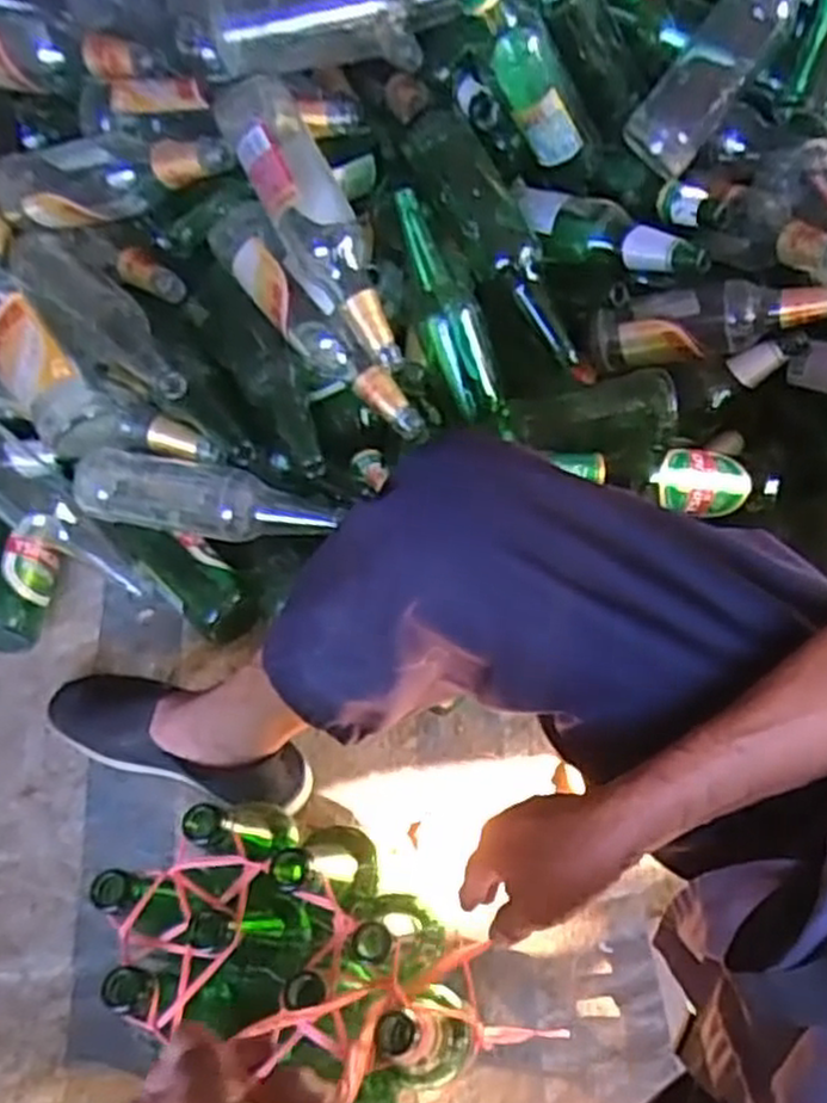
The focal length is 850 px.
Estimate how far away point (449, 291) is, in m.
0.79
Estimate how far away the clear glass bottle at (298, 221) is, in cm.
77.3
